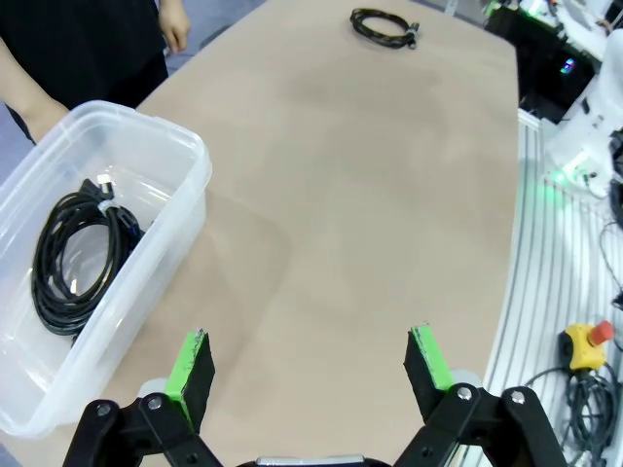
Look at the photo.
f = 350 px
**What's the camera depth reading for the spot at pixel (58, 29) (centimeters)?**
40.7 centimetres

**The spot at pixel (162, 307) and the spot at pixel (448, 232): how much farther off is the second one (centimeters)?**
7.8 centimetres

**For this image, is the spot at pixel (195, 262) less than 21 centimetres away from the camera?**
no

**From where this photo was taken, how far away is the spot at pixel (282, 232) (centimeters)?**
41.0 centimetres

**Range to the spot at pixel (197, 294) (centimeters)?**
36.6 centimetres

**If I'm looking through this camera, how far away is the spot at pixel (181, 290) (centimeters)?**
36.7 centimetres

